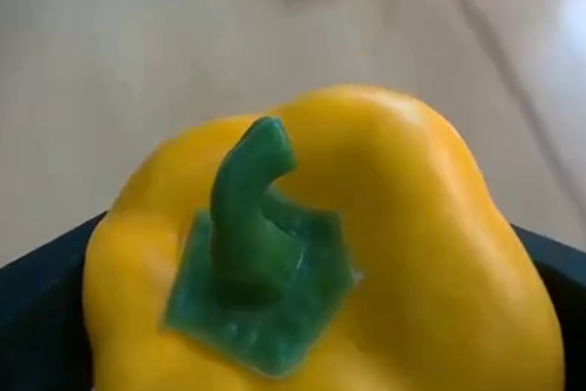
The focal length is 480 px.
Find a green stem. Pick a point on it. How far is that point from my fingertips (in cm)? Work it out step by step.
Where the fingertips would meet: pixel (306, 238), depth ~ 10.9 cm
Green stem: pixel (254, 252), depth ~ 7.1 cm
Ahead = object depth - fingertip depth = 7.1 - 10.9 = -3.8 cm
Right of the fingertips ~ -1.1 cm
Down from the fingertips ~ -0.4 cm
Total distance = sqrt(ahead**2 + right**2 + down**2) = sqrt((-3.8)**2 + (-1.1)**2 + (-0.4)**2) = 4.0 cm
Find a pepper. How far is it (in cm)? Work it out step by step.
Pixel: (320, 296)
Opposite edges: (87, 252), (525, 252)
Span in pixels = 525 - 87 = 438 px
True span ~ 6.7 cm
Depth = focal length * true span / span in pixels = 480 * 6.7 / 438 = 7.3 cm
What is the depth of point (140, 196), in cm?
8.2
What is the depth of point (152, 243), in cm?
7.7
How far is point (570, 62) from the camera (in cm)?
17.9
